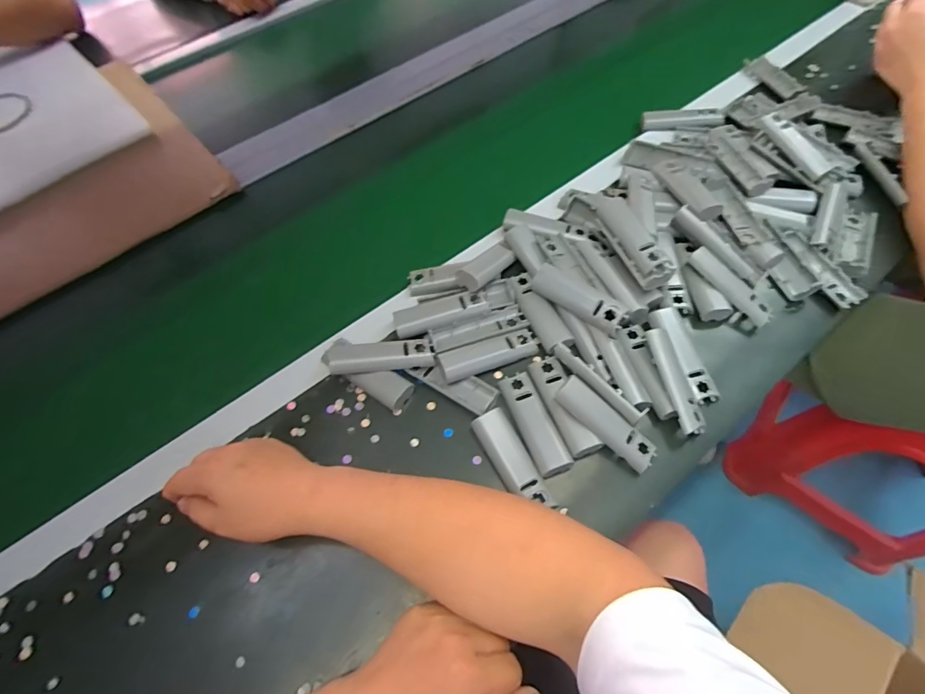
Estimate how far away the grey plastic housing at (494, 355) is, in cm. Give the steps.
Edges: (440, 370), (537, 339)
Actual size: about 10.3 cm
Size in pixels = sqrt((537 - 440)^2 + (370 - 339)^2) = 102 px
Focal length: about 460 px
Depth = focal length * actual size / size in pixels = 460 * 10.3 / 102 = 46.5 cm
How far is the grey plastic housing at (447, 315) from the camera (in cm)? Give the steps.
Edges: (395, 326), (486, 299)
Actual size: about 10.2 cm
Size in pixels = sqrt((486 - 395)^2 + (326 - 299)^2) = 95 px
Depth = focal length * actual size / size in pixels = 460 * 10.2 / 95 = 49.4 cm
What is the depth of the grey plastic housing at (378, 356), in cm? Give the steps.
Edges: (322, 358), (434, 356)
Actual size: about 11.3 cm
Size in pixels = sqrt((434 - 322)^2 + (358 - 356)^2) = 112 px
Depth = focal length * actual size / size in pixels = 460 * 11.3 / 112 = 46.4 cm
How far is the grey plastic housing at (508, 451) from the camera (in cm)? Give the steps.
Edges: (493, 408), (551, 508)
Actual size: about 10.4 cm
Size in pixels = sqrt((551 - 493)^2 + (508 - 408)^2) = 116 px
Depth = focal length * actual size / size in pixels = 460 * 10.4 / 116 = 41.2 cm
